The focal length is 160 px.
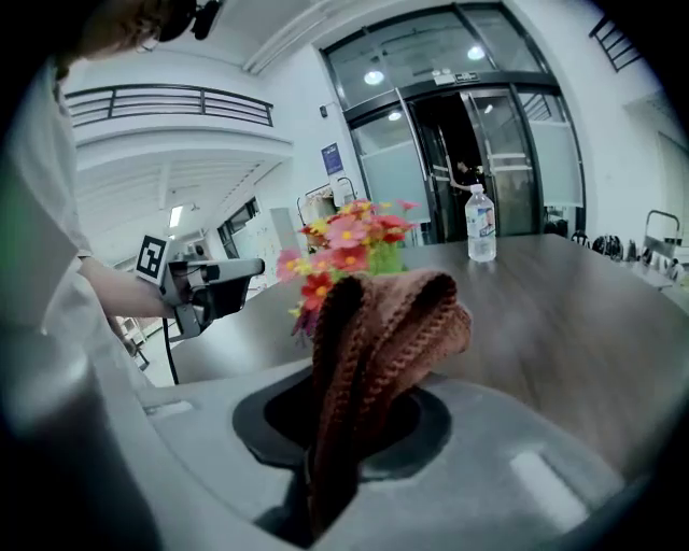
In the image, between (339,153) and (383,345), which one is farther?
(339,153)

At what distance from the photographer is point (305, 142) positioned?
7.261ft

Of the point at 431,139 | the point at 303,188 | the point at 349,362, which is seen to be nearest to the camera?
the point at 349,362

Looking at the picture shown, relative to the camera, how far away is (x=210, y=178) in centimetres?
228.8

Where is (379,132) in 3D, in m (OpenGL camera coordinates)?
(0.509, 2.179, -1.999)

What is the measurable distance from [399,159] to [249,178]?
309.6 centimetres

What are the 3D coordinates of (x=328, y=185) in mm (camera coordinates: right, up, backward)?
(-249, 1290, -2166)

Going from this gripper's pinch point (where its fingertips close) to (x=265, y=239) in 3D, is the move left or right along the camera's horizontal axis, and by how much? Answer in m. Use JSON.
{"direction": "left", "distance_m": 1.575}

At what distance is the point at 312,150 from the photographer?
2.222 metres

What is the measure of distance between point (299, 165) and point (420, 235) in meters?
2.347

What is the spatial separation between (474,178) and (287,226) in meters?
3.150

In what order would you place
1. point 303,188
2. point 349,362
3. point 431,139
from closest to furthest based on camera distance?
point 349,362 < point 431,139 < point 303,188

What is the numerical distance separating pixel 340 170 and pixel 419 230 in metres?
1.541

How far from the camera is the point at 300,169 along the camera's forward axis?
2457 millimetres

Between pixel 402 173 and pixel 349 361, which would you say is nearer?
pixel 349 361

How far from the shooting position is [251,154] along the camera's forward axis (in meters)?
1.892

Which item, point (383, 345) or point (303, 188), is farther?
point (303, 188)

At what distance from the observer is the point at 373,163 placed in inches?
88.53

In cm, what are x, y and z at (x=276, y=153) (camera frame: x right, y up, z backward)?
(-112.6, 196.4, -214.6)

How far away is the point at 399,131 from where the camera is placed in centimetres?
186.8

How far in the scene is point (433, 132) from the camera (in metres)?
1.675

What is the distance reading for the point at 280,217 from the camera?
2824 mm

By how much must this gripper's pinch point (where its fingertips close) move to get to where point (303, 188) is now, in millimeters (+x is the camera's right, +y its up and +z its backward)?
(-741, 1554, -2483)

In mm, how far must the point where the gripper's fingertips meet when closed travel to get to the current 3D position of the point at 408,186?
2654

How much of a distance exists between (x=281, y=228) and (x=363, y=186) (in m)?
1.631

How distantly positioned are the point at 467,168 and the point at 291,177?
281.2 cm
